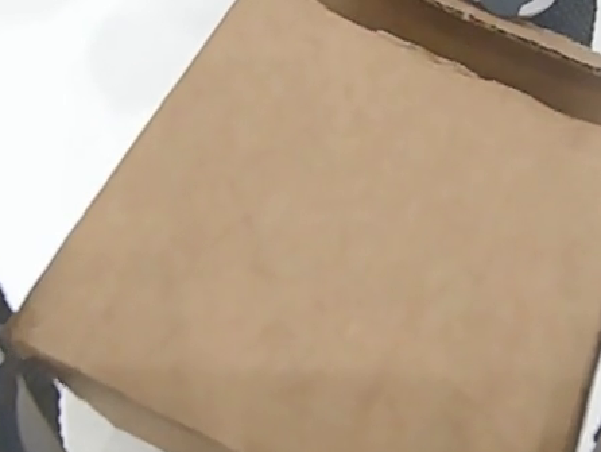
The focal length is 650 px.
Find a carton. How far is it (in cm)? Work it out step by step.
Position in the image: (368, 153)
Edges: (145, 125), (599, 358)
Span in pixels = √((599 - 145)² + (358 - 125)²) = 510 px
Real span ≈ 8.5 cm
Depth = focal length × real span / span in pixels = 650 × 8.5 / 510 = 10.8 cm
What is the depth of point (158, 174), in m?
0.108
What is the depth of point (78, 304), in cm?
9.6
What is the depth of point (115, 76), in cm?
20.9
